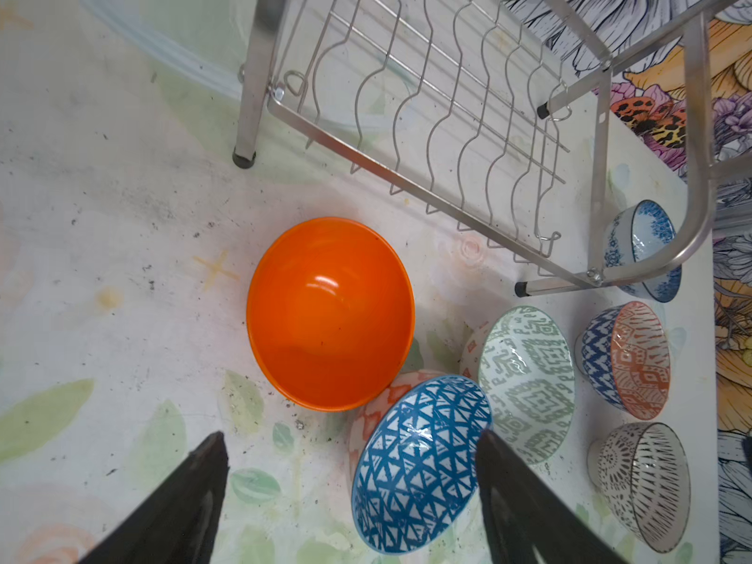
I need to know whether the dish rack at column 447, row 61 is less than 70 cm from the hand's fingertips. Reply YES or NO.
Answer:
YES.
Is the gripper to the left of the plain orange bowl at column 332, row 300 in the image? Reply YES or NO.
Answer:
NO.
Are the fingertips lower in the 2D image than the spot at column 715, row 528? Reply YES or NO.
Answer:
NO.
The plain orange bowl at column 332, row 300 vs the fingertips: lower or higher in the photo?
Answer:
Higher.
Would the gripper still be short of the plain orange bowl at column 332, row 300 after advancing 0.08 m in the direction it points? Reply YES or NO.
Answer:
YES.
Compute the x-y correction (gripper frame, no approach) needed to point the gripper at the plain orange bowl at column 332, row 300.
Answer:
1.4 cm to the left; 3.9 cm down.
